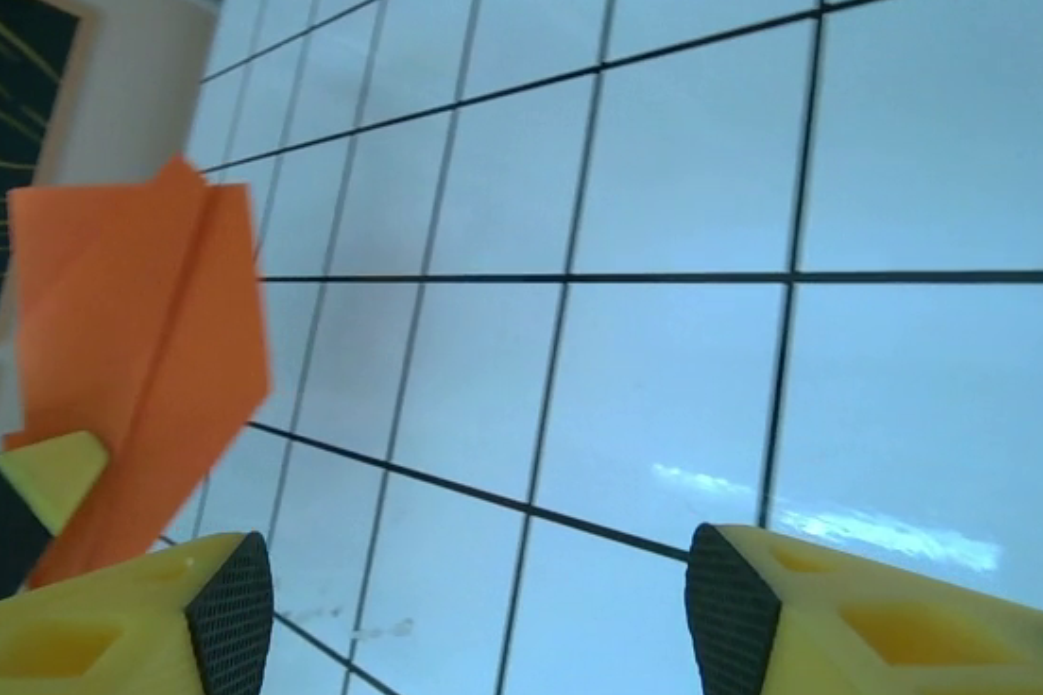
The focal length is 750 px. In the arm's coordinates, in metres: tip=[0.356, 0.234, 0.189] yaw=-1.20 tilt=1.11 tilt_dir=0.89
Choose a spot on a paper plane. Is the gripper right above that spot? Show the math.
Paper plane: pixel (142, 342)
Where the gripper would land: (934, 594)
Error right in the image ~ -0.219 m
Error up in the image ~ 0.100 m
Image right, in the arm's axes = (cos(yaw), sin(yaw)) = (cos(-1.20), sin(-1.20)) = (0.362, -0.932)
Image up, in the arm's axes = (-sin(yaw), cos(yaw)) = (0.932, 0.362)
Move = error right * image right + error up * image up = -0.219 * (0.362, -0.932) + 0.100 * (0.932, 0.362) = (0.014, 0.240) m
Target = tip + move = (0.356, 0.234) + (0.014, 0.240) = (0.370, 0.474) m
Length of the move = sqrt(0.014**2 + 0.240**2) = 0.240 m
Lined up (within 0.02 m)? 0.240 >= 0.02, so no
